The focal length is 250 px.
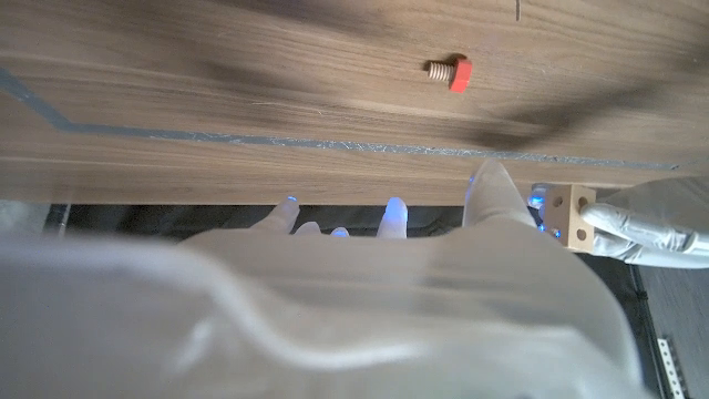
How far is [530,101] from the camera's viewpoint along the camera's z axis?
0.278 meters

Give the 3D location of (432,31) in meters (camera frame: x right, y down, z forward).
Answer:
(0.056, -0.124, 0.187)

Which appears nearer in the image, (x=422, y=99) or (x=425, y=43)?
(x=425, y=43)

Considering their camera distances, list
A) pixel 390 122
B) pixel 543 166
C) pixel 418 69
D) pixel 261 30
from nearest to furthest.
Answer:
pixel 261 30, pixel 418 69, pixel 390 122, pixel 543 166

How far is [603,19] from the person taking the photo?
0.191 meters

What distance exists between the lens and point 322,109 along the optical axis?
258 mm

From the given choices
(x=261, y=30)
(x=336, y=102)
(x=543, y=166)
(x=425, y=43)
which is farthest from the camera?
(x=543, y=166)

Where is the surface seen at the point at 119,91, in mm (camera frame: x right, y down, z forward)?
(-208, -94, 214)

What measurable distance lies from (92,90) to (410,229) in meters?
0.572

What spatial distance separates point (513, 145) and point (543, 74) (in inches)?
5.84

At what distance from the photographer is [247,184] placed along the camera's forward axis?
1.387ft

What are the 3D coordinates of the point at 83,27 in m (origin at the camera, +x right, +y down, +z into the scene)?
(-0.181, -0.110, 0.162)

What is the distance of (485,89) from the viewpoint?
0.253m

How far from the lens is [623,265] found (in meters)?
0.852

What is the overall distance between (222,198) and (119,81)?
286mm

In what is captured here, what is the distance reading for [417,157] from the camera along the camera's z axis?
384mm

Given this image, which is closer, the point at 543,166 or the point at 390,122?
the point at 390,122

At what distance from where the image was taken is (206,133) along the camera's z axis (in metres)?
0.280

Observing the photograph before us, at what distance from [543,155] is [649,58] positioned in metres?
0.195

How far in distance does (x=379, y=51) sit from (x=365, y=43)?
1.4 cm

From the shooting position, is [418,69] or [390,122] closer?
[418,69]

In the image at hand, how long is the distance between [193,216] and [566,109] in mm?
625

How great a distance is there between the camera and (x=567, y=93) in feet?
0.893
